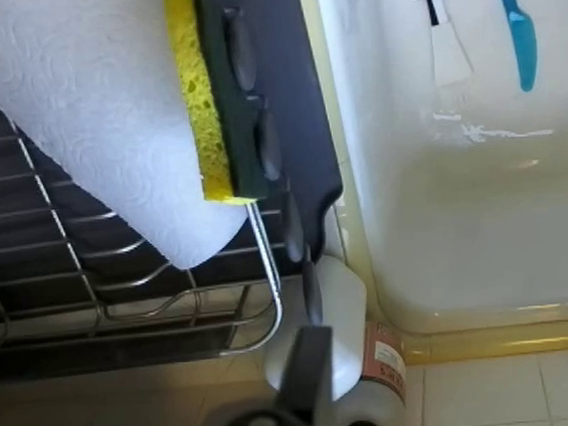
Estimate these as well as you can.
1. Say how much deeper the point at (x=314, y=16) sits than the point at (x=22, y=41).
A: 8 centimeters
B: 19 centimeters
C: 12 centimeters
A
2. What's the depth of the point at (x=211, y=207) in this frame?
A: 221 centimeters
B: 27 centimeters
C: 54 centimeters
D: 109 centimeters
C
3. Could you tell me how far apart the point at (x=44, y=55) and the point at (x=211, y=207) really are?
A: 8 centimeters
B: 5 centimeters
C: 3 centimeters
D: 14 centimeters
D
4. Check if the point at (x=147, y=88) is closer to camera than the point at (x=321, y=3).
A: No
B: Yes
B
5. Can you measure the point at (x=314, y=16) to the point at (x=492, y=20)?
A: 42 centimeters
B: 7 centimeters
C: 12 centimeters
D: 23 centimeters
D
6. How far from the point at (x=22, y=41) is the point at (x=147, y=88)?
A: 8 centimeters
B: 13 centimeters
A
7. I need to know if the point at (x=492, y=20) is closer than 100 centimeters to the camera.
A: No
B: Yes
B
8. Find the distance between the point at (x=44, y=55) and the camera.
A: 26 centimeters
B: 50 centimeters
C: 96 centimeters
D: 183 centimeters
B
